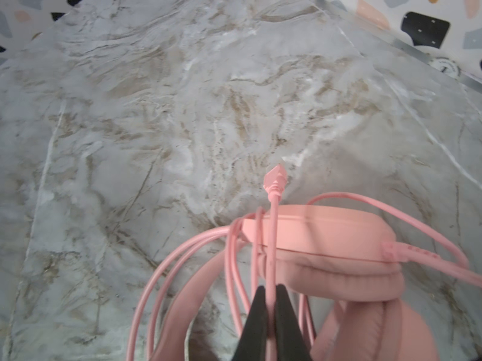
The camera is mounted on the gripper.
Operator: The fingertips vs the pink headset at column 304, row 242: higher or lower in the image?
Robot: Lower
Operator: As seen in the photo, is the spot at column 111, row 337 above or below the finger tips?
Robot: Below
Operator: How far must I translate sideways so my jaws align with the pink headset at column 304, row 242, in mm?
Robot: Right: 19 millimeters
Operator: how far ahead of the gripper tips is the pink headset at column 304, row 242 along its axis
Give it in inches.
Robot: 0.8 inches
